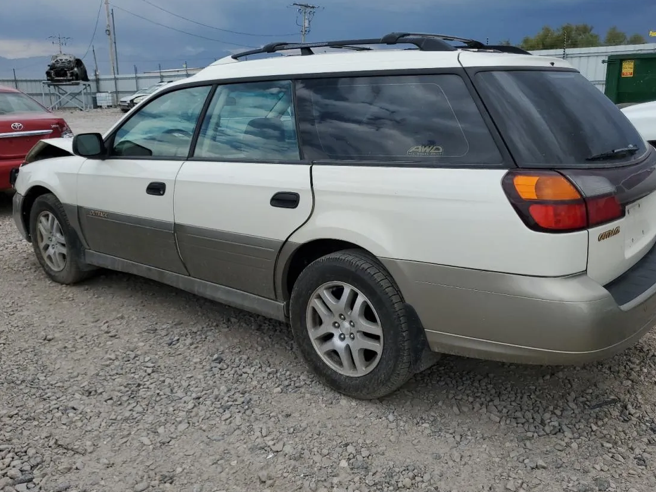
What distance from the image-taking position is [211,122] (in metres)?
3.67

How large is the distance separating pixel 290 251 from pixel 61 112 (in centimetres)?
3526

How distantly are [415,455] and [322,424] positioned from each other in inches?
19.4

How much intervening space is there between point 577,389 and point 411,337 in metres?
1.07

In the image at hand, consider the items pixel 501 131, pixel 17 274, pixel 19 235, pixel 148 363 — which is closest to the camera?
pixel 501 131

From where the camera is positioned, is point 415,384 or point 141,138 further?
point 141,138

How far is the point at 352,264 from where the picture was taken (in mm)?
2888

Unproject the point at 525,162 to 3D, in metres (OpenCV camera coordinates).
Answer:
(0.82, -0.35, 2.47)

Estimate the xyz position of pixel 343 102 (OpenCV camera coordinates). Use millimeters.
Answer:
(78, -735, 3068)

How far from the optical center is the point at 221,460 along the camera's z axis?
2.74 m

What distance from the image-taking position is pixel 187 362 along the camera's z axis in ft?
12.0

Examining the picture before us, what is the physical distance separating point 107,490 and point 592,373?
100 inches

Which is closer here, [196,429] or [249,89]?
[196,429]

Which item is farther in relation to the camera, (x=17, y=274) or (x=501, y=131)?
(x=17, y=274)

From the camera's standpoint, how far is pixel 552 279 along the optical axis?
240 centimetres

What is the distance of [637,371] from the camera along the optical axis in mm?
3360

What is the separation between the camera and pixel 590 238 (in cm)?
244

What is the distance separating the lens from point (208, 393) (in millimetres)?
3292

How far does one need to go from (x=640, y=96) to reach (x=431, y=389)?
694 cm

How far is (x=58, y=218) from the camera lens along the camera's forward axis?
188 inches

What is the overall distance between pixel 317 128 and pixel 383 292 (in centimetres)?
95

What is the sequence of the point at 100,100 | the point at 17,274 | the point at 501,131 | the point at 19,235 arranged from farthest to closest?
the point at 100,100
the point at 19,235
the point at 17,274
the point at 501,131

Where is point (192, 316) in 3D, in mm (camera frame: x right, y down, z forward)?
(-965, 500, 4315)
